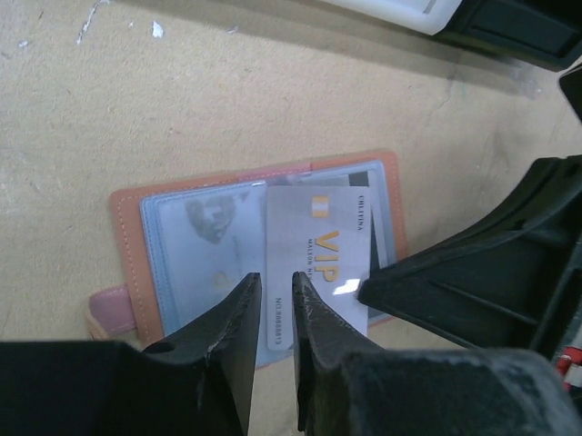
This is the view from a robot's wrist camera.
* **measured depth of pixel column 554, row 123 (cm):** 29.2
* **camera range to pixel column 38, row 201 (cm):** 14.6
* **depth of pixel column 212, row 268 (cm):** 17.1
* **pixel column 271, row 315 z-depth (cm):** 18.5
